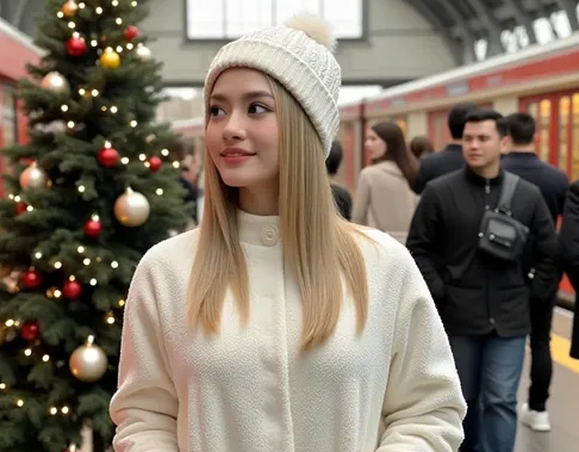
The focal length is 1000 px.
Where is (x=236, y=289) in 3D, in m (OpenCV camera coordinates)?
(-0.10, 0.12, 1.86)

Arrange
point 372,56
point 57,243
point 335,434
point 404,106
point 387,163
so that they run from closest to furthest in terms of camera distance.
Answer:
point 335,434
point 57,243
point 387,163
point 404,106
point 372,56

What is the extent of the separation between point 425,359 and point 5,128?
281 inches

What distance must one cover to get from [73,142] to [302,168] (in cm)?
224

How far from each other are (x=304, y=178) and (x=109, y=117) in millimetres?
2298

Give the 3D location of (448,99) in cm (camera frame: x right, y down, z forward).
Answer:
(208, -165, 1314)

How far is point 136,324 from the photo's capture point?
76.7 inches

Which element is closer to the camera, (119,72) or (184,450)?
(184,450)

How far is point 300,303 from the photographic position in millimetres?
1870

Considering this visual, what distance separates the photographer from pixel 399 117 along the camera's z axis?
648 inches

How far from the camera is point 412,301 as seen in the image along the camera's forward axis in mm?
1941

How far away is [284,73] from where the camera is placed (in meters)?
1.87

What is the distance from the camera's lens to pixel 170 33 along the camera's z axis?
42180 millimetres

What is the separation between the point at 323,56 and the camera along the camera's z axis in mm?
1984

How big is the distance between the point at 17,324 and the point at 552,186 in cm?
328

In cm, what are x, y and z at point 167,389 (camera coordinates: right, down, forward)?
(-24, 32, 196)

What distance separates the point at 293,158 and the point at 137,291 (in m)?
0.41

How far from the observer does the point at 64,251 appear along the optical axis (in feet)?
12.4

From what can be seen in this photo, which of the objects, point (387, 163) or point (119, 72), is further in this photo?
point (387, 163)

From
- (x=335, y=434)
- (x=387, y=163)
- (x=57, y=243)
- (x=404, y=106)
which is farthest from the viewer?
(x=404, y=106)

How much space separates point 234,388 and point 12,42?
7343 mm

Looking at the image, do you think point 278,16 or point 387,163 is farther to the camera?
point 278,16

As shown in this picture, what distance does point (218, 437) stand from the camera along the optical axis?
1833mm
